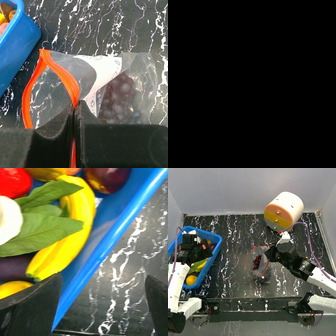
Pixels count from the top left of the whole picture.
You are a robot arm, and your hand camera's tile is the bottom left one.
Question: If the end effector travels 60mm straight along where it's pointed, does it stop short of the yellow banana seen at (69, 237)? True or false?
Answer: True

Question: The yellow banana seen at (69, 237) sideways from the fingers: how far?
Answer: It comes to 0.051m to the left.

